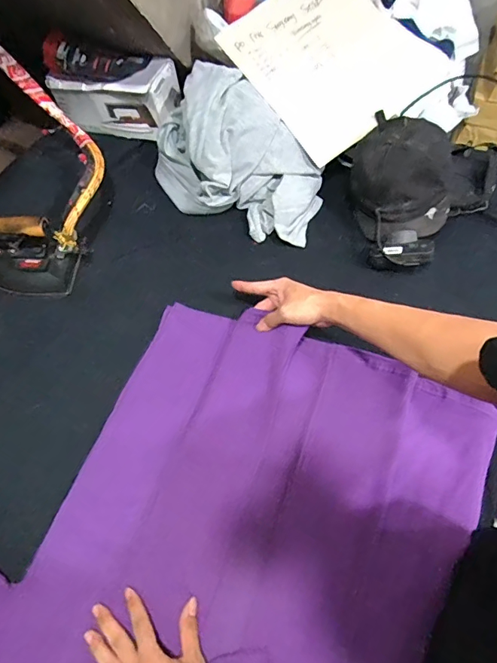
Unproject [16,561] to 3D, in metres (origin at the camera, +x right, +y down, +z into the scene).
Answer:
(-0.293, 0.290, 0.562)

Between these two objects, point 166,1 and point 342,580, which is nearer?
point 342,580

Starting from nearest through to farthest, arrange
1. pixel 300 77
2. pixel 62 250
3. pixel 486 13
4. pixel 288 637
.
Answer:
pixel 288 637
pixel 62 250
pixel 300 77
pixel 486 13

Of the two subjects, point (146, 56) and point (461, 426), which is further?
point (146, 56)

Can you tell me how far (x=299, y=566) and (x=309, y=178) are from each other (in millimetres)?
636

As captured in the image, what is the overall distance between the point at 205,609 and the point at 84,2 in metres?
0.962

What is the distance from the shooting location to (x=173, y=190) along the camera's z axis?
88.2 centimetres

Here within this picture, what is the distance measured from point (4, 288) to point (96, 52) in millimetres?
481

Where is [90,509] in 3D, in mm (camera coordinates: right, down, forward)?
(-207, 234, 586)

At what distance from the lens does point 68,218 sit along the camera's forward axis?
28.83 inches

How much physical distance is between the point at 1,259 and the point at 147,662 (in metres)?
0.653

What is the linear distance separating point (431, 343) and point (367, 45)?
0.661m

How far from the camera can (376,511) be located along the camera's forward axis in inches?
23.18

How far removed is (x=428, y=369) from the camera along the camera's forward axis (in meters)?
0.513

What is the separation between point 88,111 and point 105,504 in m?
0.761

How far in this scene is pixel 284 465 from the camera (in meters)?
0.615

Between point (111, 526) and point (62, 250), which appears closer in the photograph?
point (111, 526)

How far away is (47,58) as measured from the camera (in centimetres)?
84.5

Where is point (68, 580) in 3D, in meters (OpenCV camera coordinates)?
(-0.223, 0.308, 0.552)

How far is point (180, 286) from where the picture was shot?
31.32 inches

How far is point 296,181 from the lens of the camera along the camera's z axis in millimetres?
804

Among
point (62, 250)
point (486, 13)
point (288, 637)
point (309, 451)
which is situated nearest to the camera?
point (288, 637)

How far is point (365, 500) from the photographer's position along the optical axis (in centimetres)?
59.5
